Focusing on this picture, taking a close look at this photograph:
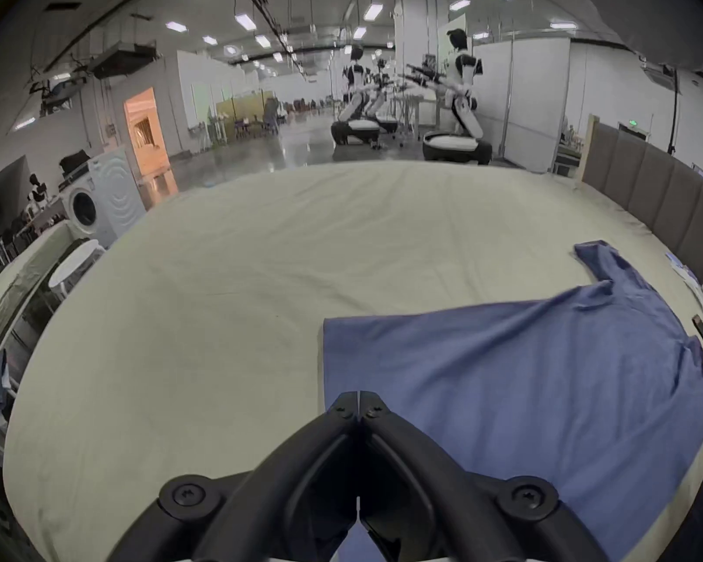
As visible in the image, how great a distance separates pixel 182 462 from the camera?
0.15 metres

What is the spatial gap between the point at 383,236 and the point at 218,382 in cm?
33.0

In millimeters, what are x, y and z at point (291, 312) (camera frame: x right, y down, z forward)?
(-72, 38, 292)

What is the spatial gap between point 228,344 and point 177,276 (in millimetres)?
215

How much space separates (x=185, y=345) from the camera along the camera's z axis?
257 millimetres

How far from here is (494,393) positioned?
0.19 m

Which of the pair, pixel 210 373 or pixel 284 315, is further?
pixel 284 315

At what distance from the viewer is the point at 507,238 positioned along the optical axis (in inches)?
15.94

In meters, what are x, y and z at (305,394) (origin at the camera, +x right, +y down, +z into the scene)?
(-0.043, 0.104, 0.211)

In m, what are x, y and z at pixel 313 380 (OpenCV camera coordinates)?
(-0.036, 0.094, 0.221)

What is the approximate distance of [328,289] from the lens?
12.62 inches

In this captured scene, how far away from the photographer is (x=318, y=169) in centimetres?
77.1

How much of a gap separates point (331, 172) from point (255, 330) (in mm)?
621

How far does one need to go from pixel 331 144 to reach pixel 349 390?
425.7 cm

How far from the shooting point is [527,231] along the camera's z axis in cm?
42.7

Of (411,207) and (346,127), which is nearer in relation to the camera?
(411,207)

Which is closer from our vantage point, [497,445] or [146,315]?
[497,445]

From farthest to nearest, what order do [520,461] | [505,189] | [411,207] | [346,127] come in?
[346,127] > [505,189] > [411,207] > [520,461]

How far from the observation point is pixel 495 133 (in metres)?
2.79

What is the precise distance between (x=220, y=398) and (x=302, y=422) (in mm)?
90

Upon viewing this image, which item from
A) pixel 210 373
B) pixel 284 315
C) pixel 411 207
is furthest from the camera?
pixel 411 207

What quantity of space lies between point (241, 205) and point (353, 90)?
136.11 inches

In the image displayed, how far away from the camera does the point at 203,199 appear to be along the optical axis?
0.69 m
